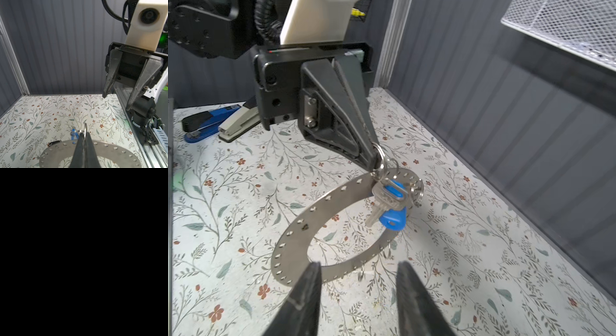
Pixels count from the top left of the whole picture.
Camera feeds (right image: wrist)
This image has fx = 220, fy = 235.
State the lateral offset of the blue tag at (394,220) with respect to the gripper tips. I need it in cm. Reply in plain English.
The left-right offset of the blue tag at (394,220) with respect to the end effector is 2.5cm right.
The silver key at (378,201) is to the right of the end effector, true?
yes
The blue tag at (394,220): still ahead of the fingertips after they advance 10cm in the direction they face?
no
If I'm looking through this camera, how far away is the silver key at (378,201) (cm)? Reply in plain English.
The picture puts the silver key at (378,201) at a depth of 15.4cm.
